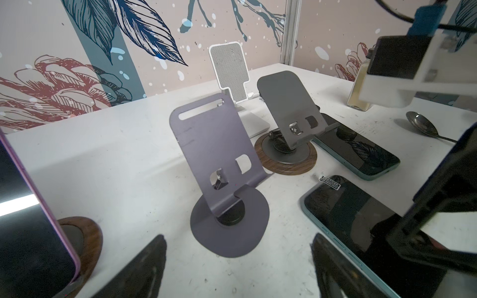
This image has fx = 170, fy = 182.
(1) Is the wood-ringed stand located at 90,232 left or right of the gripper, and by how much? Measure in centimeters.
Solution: left 14.8cm
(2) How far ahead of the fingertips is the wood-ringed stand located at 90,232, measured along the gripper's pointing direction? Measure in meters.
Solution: 0.051m
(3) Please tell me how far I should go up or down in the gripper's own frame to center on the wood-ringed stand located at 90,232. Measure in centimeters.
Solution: down 6.0cm
